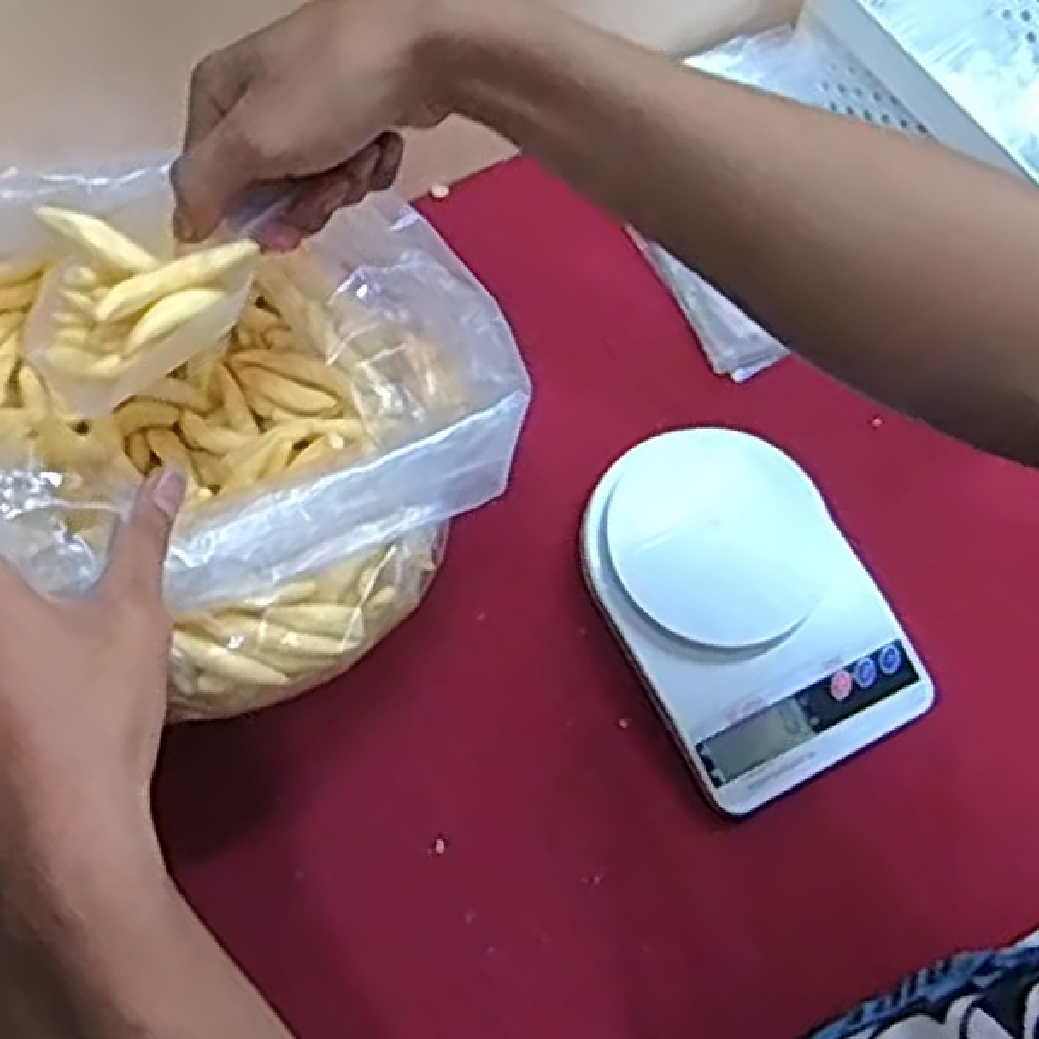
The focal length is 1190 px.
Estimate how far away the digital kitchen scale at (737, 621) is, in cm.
59.7
